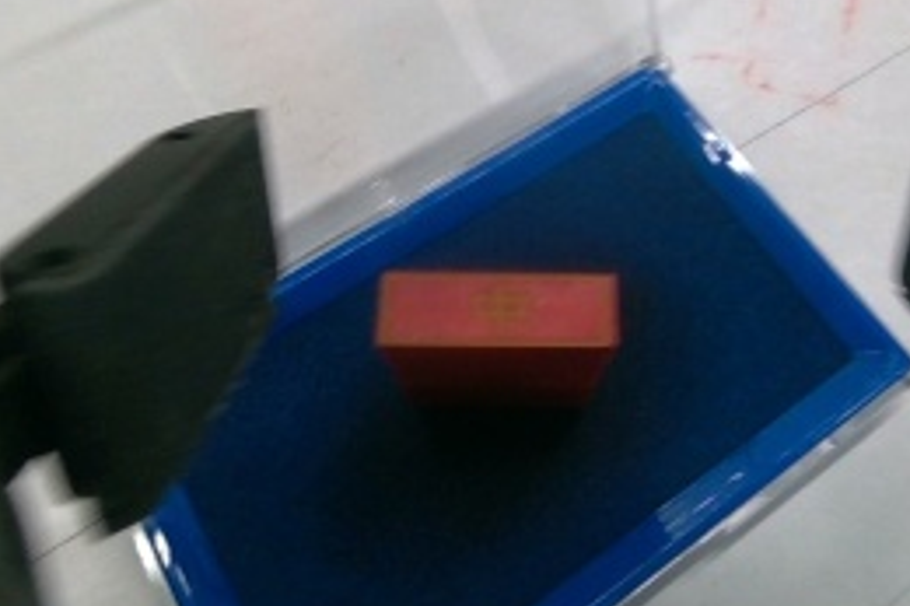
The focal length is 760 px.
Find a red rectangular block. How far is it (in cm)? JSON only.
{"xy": [491, 338], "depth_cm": 10.3}
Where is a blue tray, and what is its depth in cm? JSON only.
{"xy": [365, 520], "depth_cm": 13.2}
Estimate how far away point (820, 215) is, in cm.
17.4
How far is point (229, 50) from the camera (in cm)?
18.7
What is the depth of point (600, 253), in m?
0.15
